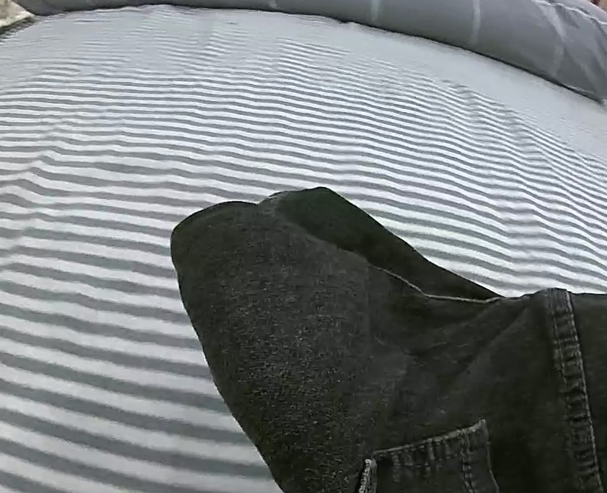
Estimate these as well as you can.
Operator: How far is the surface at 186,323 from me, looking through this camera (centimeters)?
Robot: Measured from the camera, the surface at 186,323 is 27.3 cm away.
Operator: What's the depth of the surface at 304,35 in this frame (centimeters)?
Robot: The estimated depth of the surface at 304,35 from the camera is 70.3 cm.
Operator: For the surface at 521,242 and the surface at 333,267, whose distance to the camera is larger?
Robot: Given the surface at 521,242 and the surface at 333,267, the farther one from the lens is the surface at 521,242.
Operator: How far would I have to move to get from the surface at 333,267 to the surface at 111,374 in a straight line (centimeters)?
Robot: The straight-line distance between the surface at 333,267 and the surface at 111,374 is 16.1 cm.
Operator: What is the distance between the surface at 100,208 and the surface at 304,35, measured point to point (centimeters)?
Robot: Straight-line distance, the surface at 100,208 to the surface at 304,35: 50.9 cm.
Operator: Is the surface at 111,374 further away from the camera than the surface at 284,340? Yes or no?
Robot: Yes
